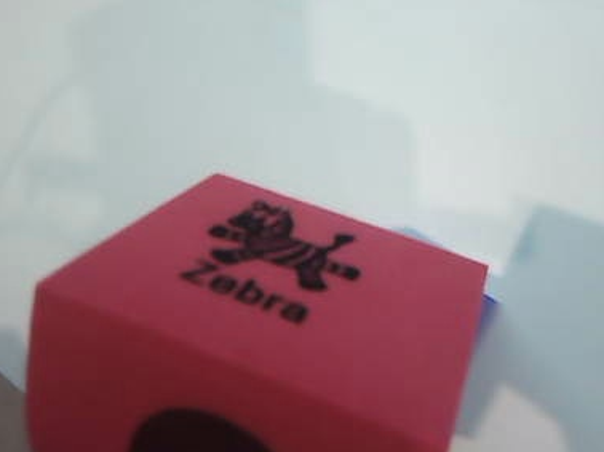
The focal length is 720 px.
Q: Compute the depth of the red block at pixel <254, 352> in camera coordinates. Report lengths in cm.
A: Its depth is about 8.2 cm.
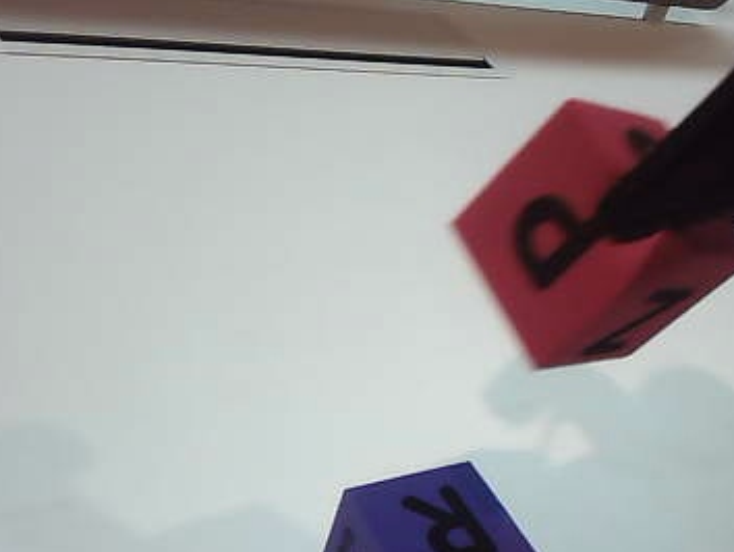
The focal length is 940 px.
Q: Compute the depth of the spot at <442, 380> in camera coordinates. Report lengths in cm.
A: Its depth is about 44.7 cm.
